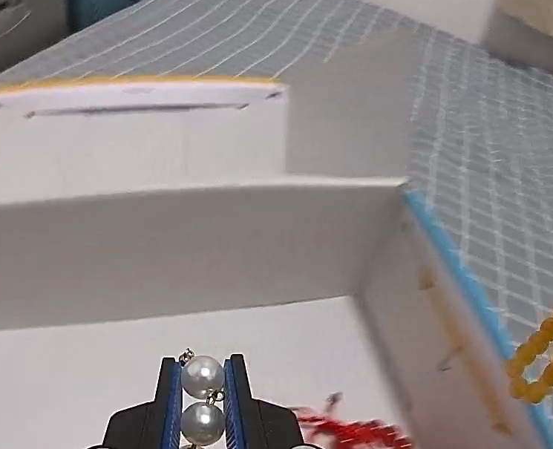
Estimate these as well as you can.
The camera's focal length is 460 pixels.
[INFO] the pearl drop earring at pixel x=204, y=400 camera distance (cm): 11.3
[INFO] depth reading for the open white box at pixel x=174, y=254 (cm): 29.3
[INFO] camera range to point x=520, y=122 (cm): 87.3
[INFO] far object point x=269, y=426 vs point x=410, y=279: point x=410, y=279
[INFO] depth of point x=402, y=151 (cm): 32.3
